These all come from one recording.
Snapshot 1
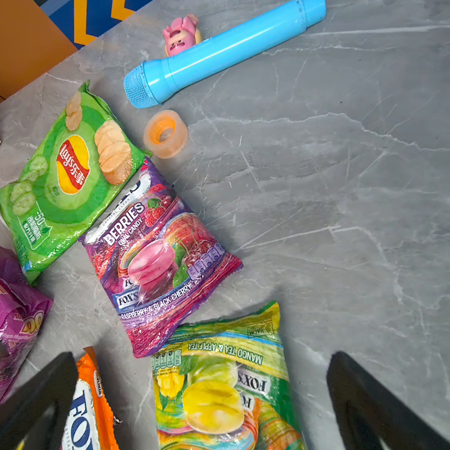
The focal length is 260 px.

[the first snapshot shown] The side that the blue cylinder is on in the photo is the left.
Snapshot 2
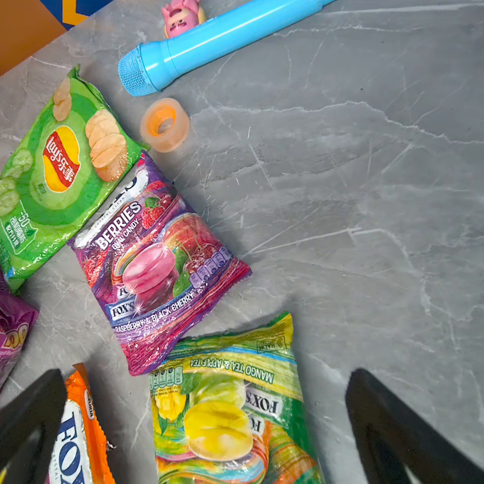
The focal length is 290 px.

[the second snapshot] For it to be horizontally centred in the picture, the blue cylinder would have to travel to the right.
